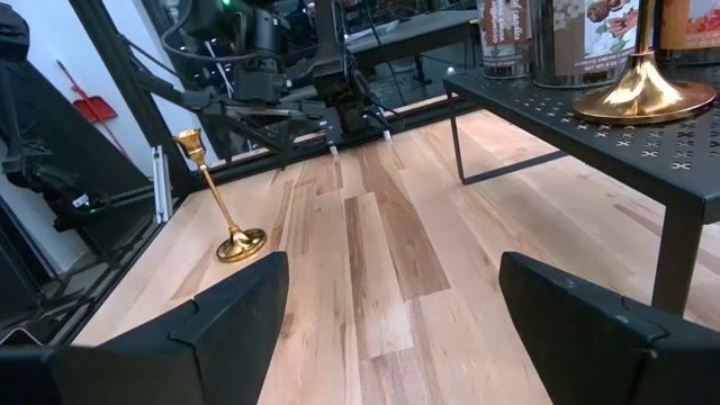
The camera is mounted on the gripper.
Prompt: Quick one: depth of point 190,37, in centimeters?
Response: The depth is 43.5 cm.

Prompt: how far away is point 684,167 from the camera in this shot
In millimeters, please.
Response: 149 mm or so.

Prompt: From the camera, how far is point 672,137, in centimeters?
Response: It's 17.2 cm away.

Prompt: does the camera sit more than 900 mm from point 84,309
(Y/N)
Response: N

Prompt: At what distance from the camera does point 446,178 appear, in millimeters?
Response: Approximately 500 mm.

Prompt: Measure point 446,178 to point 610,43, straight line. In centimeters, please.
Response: Roughly 27.2 cm.

